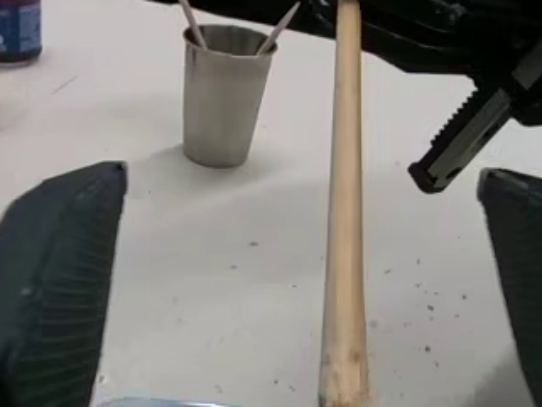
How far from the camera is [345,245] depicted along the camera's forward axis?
0.118m

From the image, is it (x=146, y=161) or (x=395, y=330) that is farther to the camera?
(x=146, y=161)

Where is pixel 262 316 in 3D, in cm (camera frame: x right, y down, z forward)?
(-0.5, 5.7, 34.6)

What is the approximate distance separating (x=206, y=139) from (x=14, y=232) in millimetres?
381

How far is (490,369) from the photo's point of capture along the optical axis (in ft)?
1.135

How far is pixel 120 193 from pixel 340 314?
3.9 cm

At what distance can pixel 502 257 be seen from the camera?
0.100m

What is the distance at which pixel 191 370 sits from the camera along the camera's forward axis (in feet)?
1.007

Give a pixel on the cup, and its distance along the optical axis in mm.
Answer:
[227,93], 431 mm

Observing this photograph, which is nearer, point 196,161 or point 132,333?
point 132,333

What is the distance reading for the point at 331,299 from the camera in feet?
0.363

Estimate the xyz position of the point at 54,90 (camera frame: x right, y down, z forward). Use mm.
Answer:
(-177, -93, 534)

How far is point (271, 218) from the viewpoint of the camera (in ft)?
1.395

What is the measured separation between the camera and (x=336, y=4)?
0.185 meters

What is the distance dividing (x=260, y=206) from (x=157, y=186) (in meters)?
0.069

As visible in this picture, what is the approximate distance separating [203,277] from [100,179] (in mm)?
277

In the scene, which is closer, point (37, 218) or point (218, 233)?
point (37, 218)

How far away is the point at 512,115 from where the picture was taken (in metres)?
0.236
